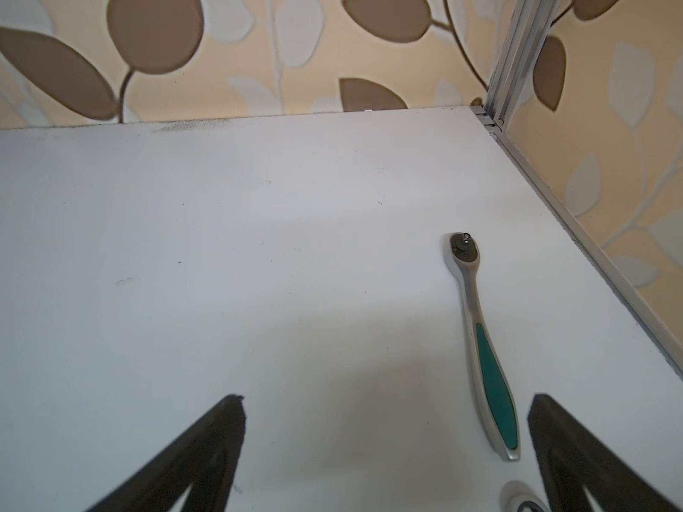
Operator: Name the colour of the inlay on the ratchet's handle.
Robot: The inlay on the handle is teal green.
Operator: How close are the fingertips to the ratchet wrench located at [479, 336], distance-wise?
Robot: ~148 mm.
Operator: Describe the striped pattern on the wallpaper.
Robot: It's leafy, not striped.
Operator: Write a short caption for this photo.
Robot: A hand tool lies on a white surface in front of the gripper's dark fingers.
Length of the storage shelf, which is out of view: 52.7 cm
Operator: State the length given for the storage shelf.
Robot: The storage shelf's length is given as 52.7 cm.
